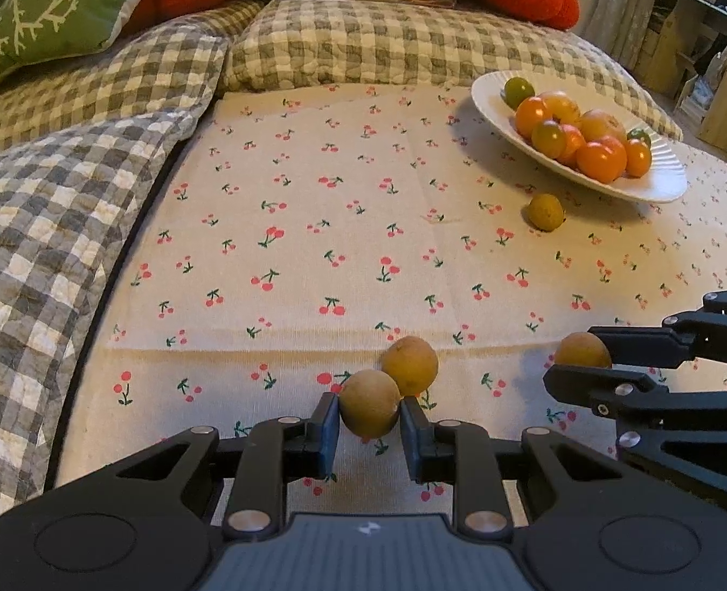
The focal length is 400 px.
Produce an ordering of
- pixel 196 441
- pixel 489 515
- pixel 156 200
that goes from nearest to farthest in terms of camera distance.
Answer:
pixel 489 515, pixel 196 441, pixel 156 200

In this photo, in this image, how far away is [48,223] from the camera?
18.5 centimetres

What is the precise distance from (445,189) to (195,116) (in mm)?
209

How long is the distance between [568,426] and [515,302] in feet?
0.26

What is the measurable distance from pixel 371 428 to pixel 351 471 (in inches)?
1.43

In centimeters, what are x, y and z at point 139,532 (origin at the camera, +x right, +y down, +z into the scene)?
(-3.7, 3.9, 5.0)

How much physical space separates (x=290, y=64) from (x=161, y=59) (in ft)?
0.43

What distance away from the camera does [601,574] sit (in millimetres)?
40

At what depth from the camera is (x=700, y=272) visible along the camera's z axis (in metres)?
0.26

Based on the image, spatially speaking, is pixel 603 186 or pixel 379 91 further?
pixel 379 91

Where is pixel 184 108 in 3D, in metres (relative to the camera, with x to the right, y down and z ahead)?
(-0.154, -0.163, 0.297)

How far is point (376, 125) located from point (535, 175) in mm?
145

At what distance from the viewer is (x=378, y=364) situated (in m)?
0.20

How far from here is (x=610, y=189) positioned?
231 mm

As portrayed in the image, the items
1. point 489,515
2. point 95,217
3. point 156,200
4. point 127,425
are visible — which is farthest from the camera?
point 156,200

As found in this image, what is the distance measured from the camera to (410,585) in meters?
0.04

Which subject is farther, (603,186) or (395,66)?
(395,66)

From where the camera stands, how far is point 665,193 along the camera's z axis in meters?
0.25

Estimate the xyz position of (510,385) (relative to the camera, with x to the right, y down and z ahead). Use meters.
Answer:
(0.075, 0.046, 0.192)

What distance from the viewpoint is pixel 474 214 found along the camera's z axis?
0.883 feet

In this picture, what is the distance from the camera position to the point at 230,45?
0.36 m

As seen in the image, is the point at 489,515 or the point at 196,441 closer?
the point at 489,515

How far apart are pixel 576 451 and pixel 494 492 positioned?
1.05 inches
